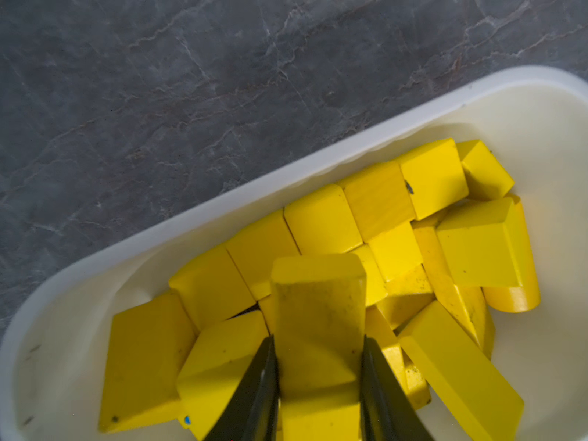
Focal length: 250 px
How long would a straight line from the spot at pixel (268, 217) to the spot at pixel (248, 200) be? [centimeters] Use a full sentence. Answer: The straight-line distance between the spot at pixel (268, 217) and the spot at pixel (248, 200) is 4.2cm.
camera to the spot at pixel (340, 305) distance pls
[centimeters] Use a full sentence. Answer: Along the camera's viewing axis, the spot at pixel (340, 305) is 7.5cm out.
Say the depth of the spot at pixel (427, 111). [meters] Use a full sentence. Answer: In this image, the depth of the spot at pixel (427, 111) is roughly 0.077m.
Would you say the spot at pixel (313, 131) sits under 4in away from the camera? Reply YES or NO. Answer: NO.
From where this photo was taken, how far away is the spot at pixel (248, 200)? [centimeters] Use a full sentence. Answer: The distance between the lens and the spot at pixel (248, 200) is 8.1cm.
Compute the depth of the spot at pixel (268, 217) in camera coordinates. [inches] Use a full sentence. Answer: The depth of the spot at pixel (268, 217) is 4.8in.
